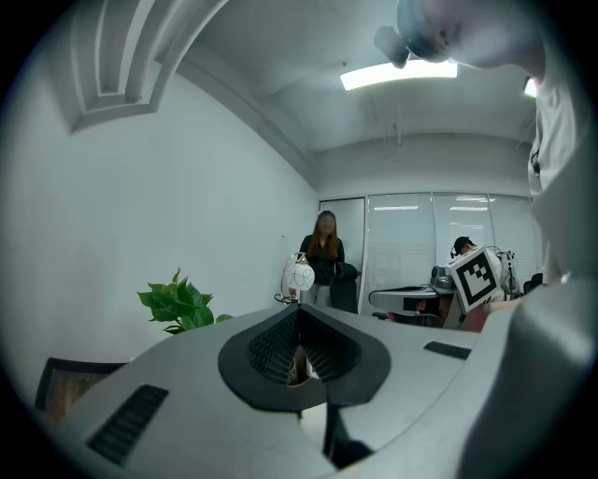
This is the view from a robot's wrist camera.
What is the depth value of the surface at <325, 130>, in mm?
2284
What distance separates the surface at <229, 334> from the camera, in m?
0.065
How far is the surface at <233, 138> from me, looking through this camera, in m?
1.216
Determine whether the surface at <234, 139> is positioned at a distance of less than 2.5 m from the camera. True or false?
True
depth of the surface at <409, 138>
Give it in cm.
199.1
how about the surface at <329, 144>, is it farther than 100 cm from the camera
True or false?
True
